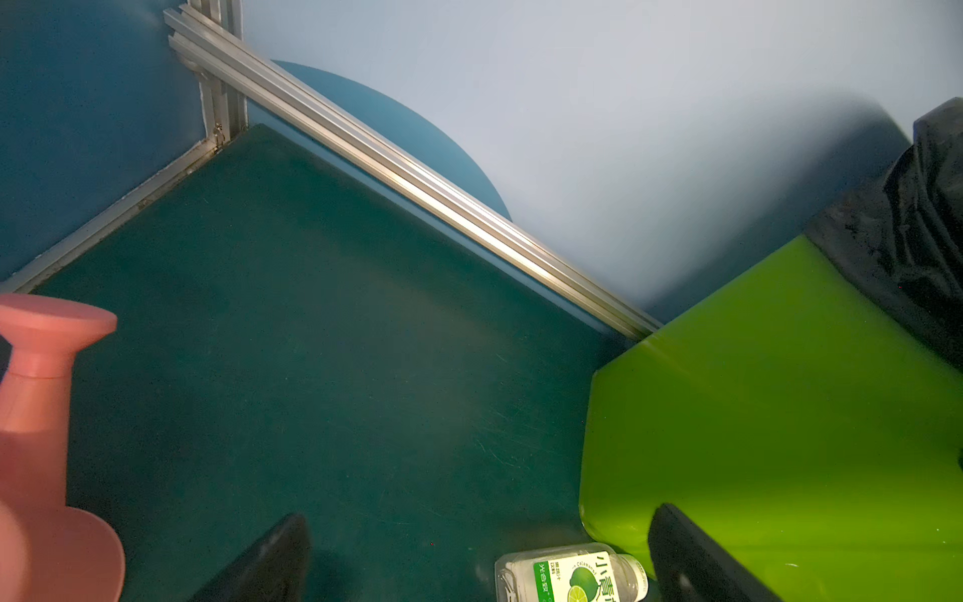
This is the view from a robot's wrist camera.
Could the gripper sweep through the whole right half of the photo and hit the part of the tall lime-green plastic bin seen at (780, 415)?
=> yes
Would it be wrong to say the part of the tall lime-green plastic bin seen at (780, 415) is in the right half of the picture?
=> no
